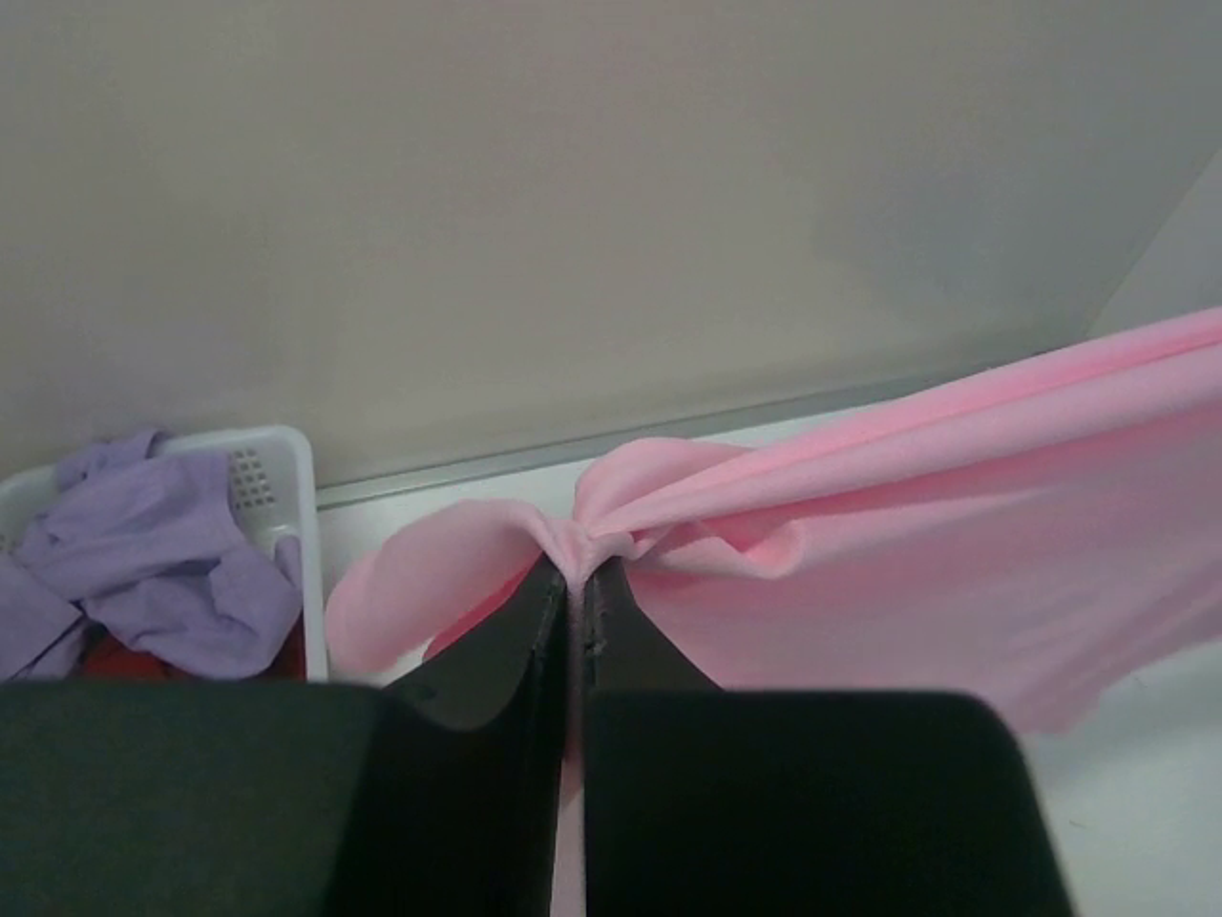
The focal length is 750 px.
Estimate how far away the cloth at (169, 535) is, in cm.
61.3
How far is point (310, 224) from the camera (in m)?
0.539
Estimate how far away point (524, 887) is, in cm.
7.4
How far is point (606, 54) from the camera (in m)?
0.504
